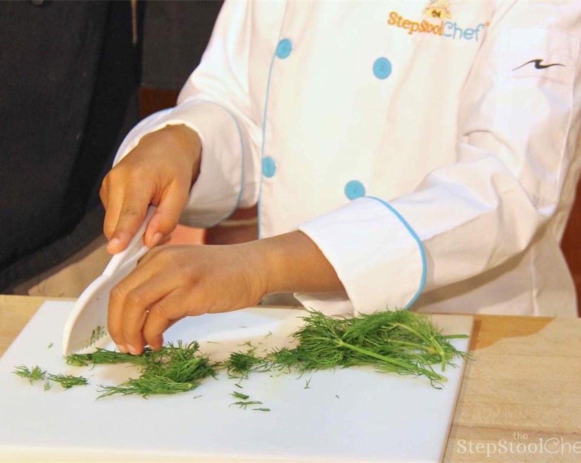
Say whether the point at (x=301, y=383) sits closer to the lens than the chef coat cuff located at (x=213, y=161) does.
Yes.
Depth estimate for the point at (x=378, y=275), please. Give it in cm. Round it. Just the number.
95
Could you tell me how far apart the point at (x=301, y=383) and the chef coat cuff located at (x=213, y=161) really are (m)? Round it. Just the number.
0.29
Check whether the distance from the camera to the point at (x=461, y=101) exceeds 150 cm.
No.
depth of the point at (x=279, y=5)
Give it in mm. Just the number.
1148
